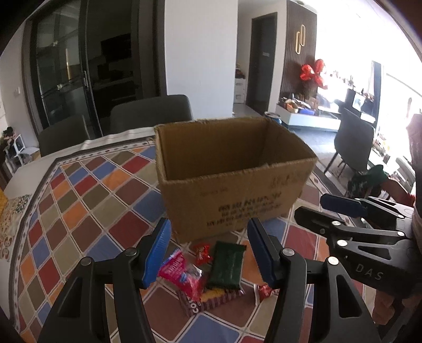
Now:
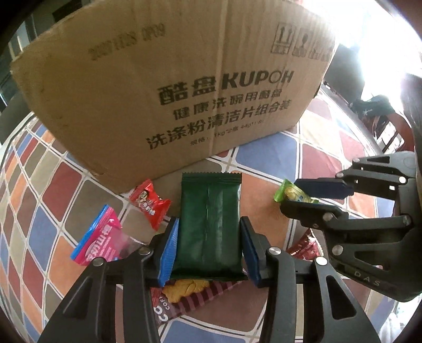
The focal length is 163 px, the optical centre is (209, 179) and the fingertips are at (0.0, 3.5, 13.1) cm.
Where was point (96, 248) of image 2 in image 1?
[172, 267]
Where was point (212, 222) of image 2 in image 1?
[229, 264]
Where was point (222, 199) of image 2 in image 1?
[235, 256]
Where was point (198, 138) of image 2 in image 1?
[229, 223]
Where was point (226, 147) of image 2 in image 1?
[242, 226]
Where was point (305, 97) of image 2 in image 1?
[290, 200]
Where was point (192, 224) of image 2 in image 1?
[219, 263]
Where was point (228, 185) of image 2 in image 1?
[239, 250]
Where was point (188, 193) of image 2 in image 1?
[218, 250]
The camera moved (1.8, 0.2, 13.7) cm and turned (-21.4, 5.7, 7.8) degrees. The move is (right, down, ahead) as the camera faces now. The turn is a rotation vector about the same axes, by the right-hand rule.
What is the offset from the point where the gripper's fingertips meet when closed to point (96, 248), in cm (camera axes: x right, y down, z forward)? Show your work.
Same point in image 1: (172, 267)
Lens distortion: too large to triangulate
Depth ≈ 8.8 cm
Right of the camera ≈ -8.1 cm
Down from the camera ≈ 4.9 cm
Offset = (right, down, depth) - fingertips = (-8.1, 4.9, 8.8) - (0.0, 3.5, 13.1) = (-8.1, 1.4, -4.3) cm
If I closed now, would that point be between the fingertips? no
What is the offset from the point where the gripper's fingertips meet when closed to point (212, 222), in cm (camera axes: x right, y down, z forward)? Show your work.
Same point in image 1: (229, 264)
Lens distortion: too large to triangulate
Depth ≈ 11.6 cm
Right of the camera ≈ 0.3 cm
Down from the camera ≈ 3.2 cm
Offset = (right, down, depth) - fingertips = (0.3, 3.2, 11.6) - (0.0, 3.5, 13.1) = (0.3, -0.3, -1.5) cm
If I closed now, would that point be between the fingertips? yes
